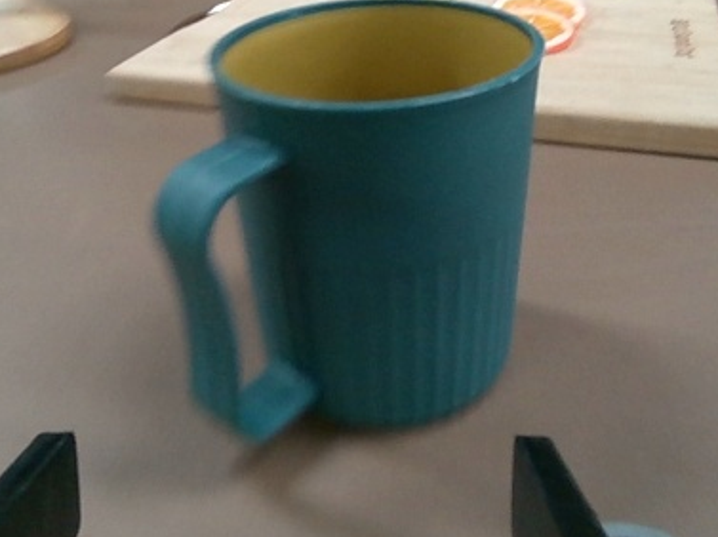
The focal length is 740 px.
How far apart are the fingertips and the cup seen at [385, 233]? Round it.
approx 6cm

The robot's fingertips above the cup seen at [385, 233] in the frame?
no

